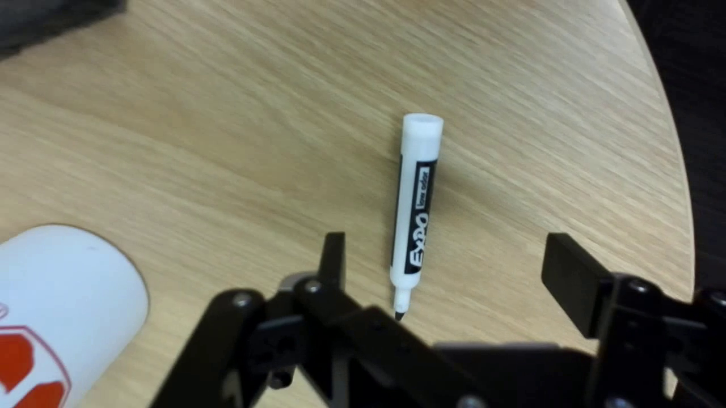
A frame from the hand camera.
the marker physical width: 17 mm.
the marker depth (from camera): 207 mm.
